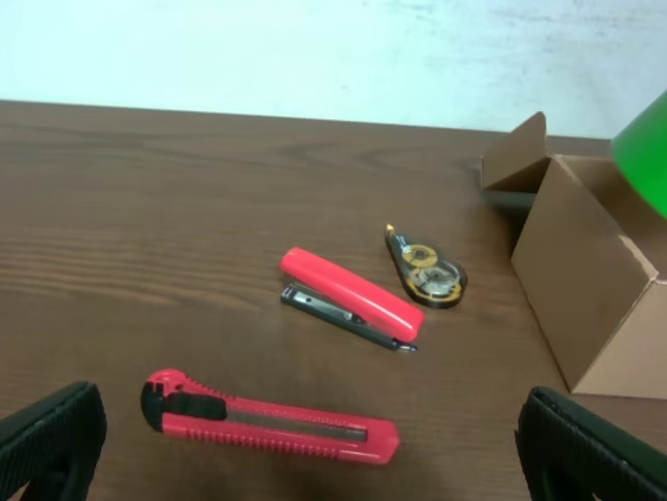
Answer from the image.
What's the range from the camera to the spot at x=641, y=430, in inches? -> About 10.8 in.
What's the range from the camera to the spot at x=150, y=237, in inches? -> About 14.8 in.
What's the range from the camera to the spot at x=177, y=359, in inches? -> About 11.1 in.
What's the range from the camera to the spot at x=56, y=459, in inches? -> About 3.1 in.
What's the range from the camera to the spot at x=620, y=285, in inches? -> About 9.9 in.
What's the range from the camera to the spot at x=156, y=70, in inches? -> About 21.8 in.
